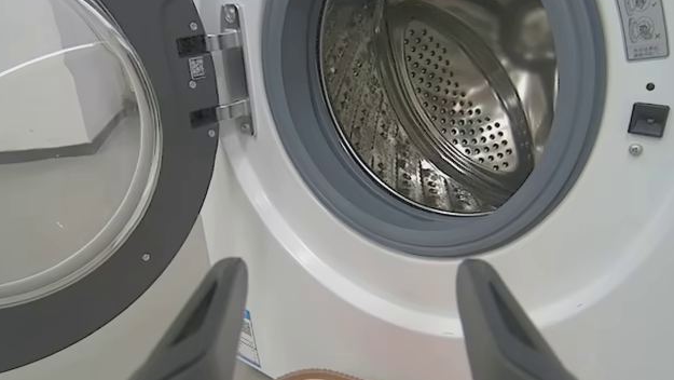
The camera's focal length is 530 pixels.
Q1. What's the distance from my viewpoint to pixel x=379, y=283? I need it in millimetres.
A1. Estimated at 577 mm.

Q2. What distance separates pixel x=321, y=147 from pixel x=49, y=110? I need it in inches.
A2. About 10.9 in apart.

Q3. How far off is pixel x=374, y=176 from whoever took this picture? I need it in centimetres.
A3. Pixel x=374, y=176 sits about 63.1 cm away.

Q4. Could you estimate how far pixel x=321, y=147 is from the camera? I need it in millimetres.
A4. Estimated at 613 mm.

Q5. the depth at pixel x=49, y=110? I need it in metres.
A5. Close to 0.463 m.

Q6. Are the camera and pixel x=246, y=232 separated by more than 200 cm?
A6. No.

